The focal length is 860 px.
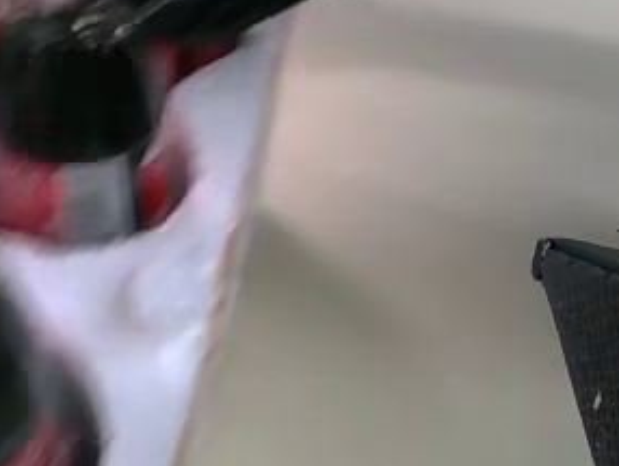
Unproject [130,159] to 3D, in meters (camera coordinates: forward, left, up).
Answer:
(0.208, 0.044, 0.018)

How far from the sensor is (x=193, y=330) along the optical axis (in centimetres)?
17.8

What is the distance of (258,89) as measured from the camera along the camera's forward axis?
244 mm

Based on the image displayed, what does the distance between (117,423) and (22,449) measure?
0.02m

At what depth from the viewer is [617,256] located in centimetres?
9.6

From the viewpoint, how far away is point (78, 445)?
0.15m

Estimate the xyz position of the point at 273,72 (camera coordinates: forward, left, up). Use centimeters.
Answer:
(25.5, 1.1, 4.8)

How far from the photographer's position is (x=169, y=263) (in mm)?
194

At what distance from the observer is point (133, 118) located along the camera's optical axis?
0.673 feet

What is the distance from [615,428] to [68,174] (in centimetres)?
14.5

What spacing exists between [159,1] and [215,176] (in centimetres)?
6.1

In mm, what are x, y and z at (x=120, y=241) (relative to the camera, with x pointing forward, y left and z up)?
(205, 46, -2)

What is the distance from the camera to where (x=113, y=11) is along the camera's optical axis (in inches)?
7.64

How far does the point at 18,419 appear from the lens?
13.9cm

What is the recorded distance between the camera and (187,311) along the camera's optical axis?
0.599ft

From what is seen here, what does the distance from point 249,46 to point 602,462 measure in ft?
0.61

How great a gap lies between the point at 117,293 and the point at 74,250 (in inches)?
0.83
